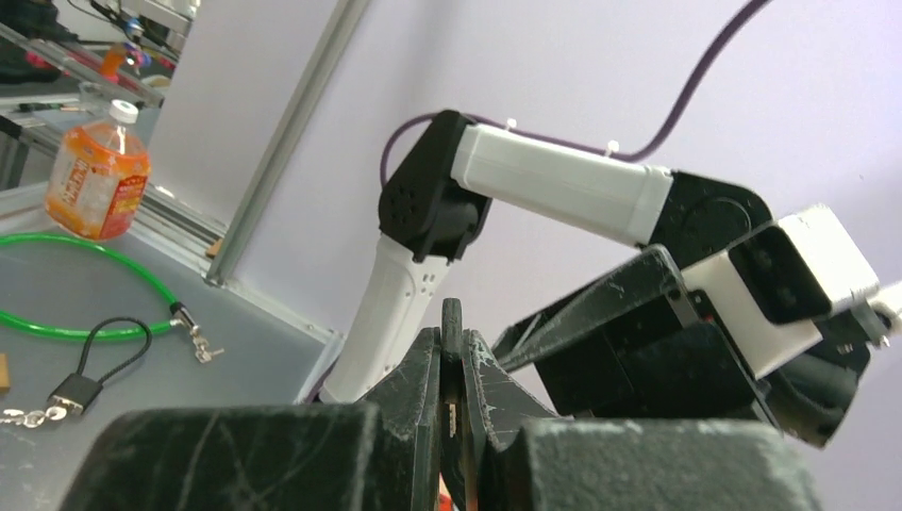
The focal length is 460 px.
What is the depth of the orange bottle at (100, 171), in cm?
65.3
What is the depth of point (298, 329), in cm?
77.7
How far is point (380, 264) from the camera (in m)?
0.448
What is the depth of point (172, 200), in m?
0.879
